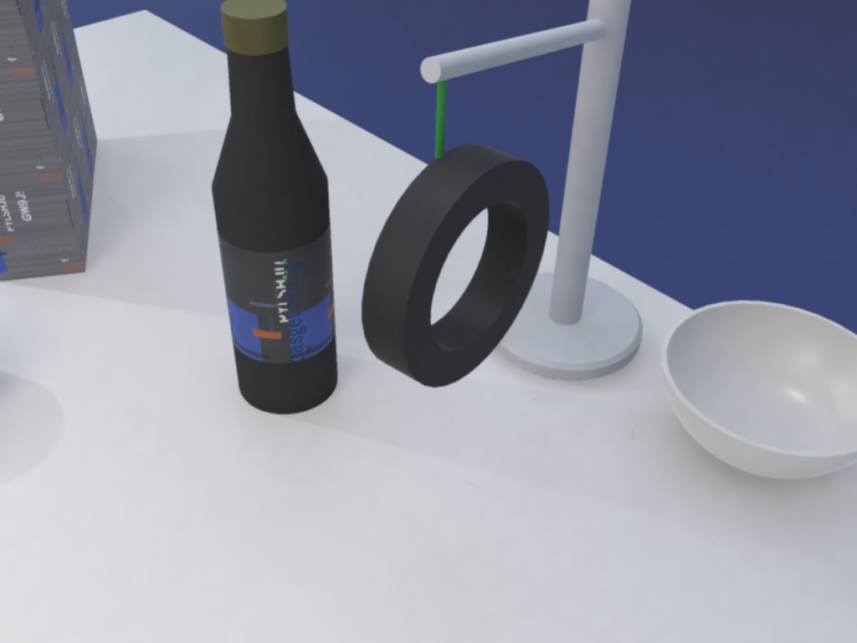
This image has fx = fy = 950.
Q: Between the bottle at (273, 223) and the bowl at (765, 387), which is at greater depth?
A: The bowl.
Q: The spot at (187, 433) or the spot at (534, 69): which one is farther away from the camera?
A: The spot at (534, 69).
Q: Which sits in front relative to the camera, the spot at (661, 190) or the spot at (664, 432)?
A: The spot at (664, 432).
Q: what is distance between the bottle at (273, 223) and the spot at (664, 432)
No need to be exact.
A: ~25 cm.
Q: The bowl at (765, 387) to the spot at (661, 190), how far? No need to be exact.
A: ~177 cm.
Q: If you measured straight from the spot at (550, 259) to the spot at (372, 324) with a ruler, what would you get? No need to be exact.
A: ~29 cm.
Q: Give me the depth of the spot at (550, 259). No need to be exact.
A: ~69 cm.
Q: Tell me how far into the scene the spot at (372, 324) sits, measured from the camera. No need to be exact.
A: ~42 cm.
